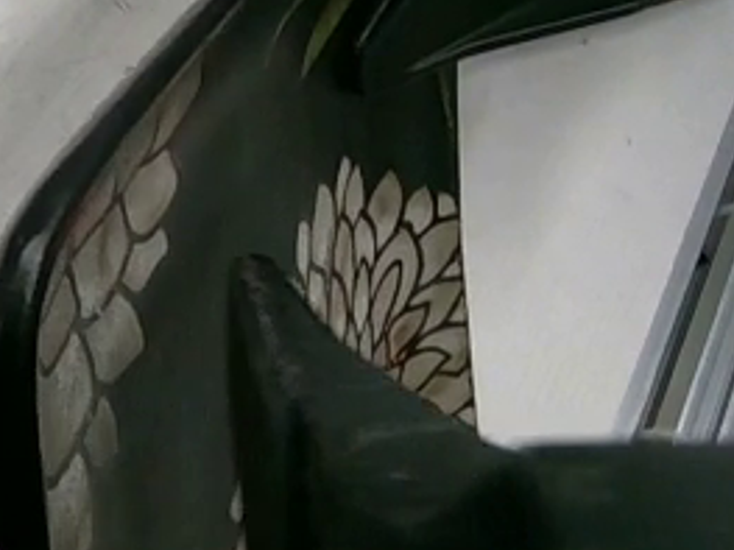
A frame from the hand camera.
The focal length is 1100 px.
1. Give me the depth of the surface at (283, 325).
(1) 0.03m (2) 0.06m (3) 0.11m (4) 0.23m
3
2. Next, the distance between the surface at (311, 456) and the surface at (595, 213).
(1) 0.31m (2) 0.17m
1
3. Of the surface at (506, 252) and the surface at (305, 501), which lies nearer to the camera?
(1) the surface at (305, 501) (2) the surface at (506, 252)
1
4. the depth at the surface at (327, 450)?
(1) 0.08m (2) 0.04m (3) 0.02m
1
